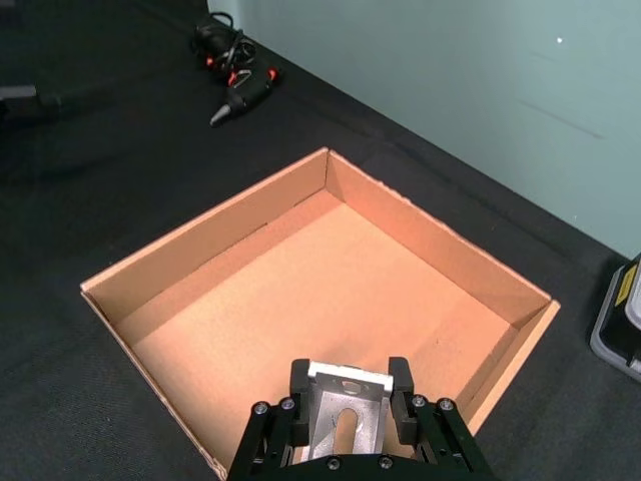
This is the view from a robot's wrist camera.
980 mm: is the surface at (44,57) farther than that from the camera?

no

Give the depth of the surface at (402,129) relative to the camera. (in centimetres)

41.4 cm

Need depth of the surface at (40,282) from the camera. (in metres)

0.264 m

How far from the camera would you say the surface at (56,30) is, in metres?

0.498 m

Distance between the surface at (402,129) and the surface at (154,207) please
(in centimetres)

25.7 cm

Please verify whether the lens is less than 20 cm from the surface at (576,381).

no

